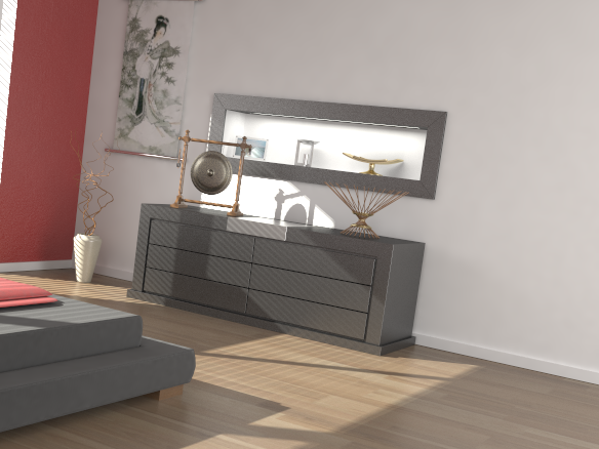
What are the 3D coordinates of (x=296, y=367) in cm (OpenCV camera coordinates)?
(-1, 69, 438)

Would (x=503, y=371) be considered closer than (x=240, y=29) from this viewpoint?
Yes

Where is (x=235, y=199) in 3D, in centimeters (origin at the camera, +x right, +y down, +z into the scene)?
(-40, -16, 568)

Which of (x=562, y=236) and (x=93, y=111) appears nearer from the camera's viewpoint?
(x=562, y=236)

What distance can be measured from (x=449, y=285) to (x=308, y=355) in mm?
1106

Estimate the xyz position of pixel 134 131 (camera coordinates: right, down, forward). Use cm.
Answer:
(-116, -66, 638)

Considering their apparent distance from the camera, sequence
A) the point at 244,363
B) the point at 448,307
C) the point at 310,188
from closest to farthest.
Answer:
the point at 244,363 < the point at 448,307 < the point at 310,188

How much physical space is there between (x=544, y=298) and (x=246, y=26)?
255 centimetres

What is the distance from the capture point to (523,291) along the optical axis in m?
5.18

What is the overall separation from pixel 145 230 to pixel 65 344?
2.59m

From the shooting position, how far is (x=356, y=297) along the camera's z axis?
16.5ft

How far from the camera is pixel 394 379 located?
4410 millimetres

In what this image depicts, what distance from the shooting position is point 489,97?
5.27 meters

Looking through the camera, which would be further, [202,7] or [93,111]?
[93,111]

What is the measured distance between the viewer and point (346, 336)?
5.07 meters

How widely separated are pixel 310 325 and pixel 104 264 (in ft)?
6.72

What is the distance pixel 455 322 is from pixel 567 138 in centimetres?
119

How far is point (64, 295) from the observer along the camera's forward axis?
546cm

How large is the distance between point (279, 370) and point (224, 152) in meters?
2.22

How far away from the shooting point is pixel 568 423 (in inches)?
158

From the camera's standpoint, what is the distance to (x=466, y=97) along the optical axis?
5330mm

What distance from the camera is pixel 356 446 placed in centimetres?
324

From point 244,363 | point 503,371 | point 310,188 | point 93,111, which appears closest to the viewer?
point 244,363
